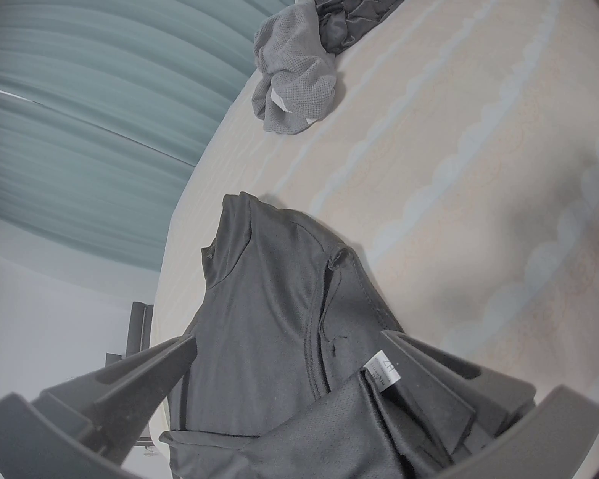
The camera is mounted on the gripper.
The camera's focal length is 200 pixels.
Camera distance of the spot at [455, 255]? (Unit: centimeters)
9.6 centimeters
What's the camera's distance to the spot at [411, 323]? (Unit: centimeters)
10.3 centimeters
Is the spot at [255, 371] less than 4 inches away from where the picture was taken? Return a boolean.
False
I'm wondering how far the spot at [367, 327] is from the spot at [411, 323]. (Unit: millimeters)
28 millimeters
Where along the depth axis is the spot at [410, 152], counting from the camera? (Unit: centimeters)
13.1 centimeters
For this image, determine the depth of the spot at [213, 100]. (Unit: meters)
1.090 meters
